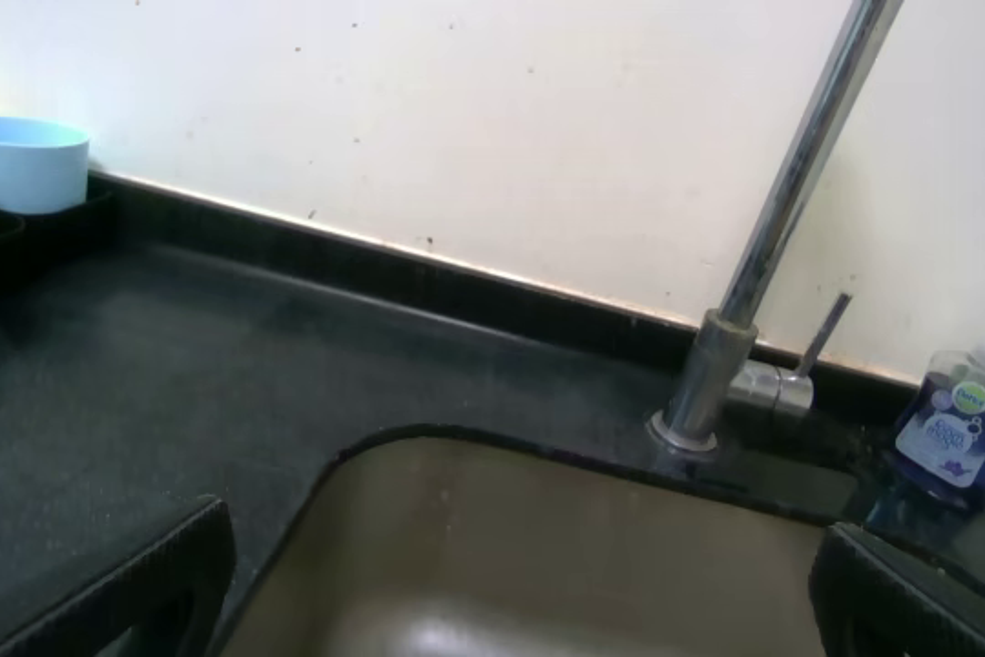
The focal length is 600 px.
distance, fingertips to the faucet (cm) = 33
